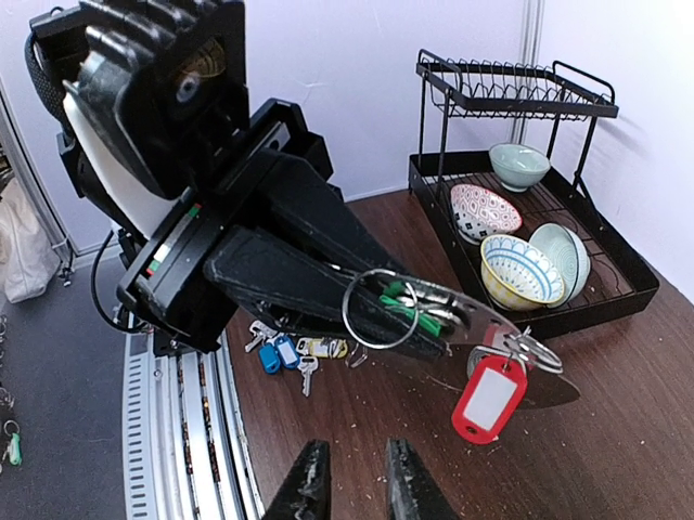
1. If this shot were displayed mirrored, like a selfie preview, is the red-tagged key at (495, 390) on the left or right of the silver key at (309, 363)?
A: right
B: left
B
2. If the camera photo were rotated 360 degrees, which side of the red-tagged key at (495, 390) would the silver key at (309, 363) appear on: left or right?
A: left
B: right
A
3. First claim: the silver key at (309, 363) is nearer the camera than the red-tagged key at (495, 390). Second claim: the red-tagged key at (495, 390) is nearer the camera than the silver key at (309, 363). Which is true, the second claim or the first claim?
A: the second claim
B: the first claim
A
